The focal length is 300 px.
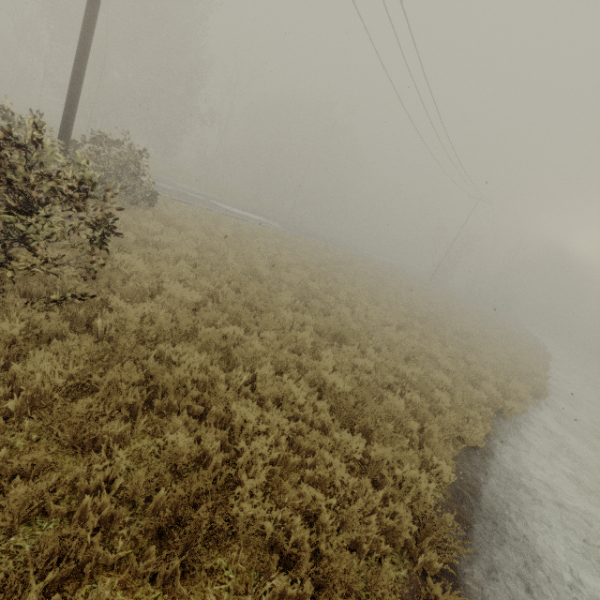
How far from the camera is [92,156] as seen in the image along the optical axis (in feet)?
32.3

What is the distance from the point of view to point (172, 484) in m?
3.38

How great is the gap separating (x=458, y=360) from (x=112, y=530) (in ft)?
43.8

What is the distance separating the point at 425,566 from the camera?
4.07 meters

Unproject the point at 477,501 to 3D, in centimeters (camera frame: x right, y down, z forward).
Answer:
(344, 389, 581)

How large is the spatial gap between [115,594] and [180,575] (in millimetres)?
552

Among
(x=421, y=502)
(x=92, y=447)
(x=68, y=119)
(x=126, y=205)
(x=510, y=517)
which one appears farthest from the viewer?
(x=126, y=205)

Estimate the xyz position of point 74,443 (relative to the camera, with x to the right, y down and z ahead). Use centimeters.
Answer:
(-269, 172, 358)

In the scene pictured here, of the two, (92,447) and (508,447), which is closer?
(92,447)

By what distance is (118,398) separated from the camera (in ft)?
13.2

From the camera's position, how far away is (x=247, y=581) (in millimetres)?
3123

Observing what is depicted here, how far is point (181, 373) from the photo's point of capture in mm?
4555

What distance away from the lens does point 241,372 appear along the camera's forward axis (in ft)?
19.0

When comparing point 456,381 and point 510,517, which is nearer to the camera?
point 510,517

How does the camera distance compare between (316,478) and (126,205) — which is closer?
(316,478)

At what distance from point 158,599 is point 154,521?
59cm

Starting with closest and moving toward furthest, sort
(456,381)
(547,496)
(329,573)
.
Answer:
(329,573) → (547,496) → (456,381)

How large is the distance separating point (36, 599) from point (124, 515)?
72cm

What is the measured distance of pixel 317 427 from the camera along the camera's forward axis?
550 centimetres

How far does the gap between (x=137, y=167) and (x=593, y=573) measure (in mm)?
16558

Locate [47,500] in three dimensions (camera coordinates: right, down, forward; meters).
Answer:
(-2.32, 1.84, 2.76)

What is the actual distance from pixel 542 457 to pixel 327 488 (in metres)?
8.39
